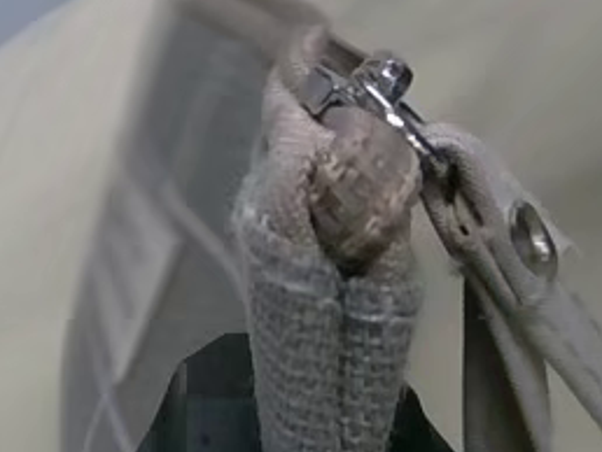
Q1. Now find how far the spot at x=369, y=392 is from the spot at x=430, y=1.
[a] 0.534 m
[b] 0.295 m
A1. [b] 0.295 m

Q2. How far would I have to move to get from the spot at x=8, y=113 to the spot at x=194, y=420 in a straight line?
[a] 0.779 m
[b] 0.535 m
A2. [b] 0.535 m

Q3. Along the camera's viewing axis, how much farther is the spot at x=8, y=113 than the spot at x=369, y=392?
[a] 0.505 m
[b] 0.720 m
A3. [a] 0.505 m

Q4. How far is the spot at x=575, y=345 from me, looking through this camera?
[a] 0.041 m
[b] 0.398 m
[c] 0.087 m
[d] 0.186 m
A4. [c] 0.087 m

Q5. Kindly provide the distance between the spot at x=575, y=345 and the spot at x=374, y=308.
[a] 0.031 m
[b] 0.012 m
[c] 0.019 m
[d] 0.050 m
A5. [a] 0.031 m

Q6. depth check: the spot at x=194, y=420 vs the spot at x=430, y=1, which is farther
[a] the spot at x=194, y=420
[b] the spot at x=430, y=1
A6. [b] the spot at x=430, y=1

